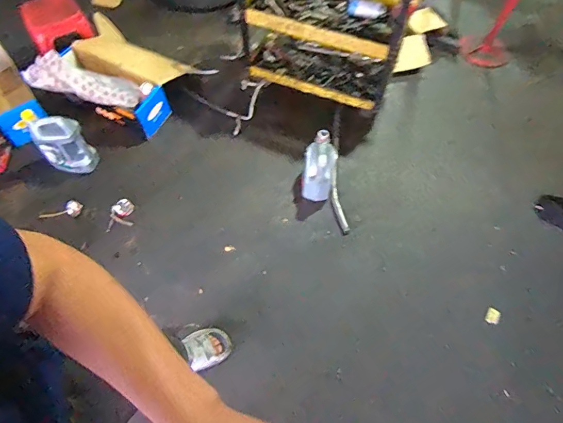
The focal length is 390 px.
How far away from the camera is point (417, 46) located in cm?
223.6

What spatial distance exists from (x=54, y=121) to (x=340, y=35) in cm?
127.9

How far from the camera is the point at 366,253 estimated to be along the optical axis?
1692 millimetres

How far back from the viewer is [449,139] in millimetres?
2005

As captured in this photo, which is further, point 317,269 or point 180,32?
point 180,32

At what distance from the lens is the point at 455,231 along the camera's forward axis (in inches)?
73.00

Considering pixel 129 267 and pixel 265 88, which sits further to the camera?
pixel 265 88

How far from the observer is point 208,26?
7.598ft

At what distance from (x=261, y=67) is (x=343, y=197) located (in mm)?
826

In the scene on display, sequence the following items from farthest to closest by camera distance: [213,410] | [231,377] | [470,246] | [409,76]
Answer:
[409,76] → [470,246] → [231,377] → [213,410]

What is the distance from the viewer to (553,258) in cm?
185.8

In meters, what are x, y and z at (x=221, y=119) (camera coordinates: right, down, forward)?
(-0.299, -0.458, 1.925)

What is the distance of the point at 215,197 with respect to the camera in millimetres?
1766

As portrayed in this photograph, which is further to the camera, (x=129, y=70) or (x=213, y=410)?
(x=129, y=70)

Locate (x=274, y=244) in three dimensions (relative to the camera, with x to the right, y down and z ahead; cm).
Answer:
(-3.2, 14.1, 166.7)

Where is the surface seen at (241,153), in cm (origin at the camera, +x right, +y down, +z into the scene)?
(-18.9, -27.4, 183.1)

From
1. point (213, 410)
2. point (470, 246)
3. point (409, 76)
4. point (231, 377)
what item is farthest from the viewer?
point (409, 76)

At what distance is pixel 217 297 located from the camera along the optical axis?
1.536 metres

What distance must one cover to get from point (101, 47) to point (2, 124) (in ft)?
1.987

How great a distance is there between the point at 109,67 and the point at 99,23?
12.49 inches

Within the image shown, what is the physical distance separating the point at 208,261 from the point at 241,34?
51.87 inches

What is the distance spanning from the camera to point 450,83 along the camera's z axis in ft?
7.292

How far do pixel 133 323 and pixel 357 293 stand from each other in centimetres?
140.1
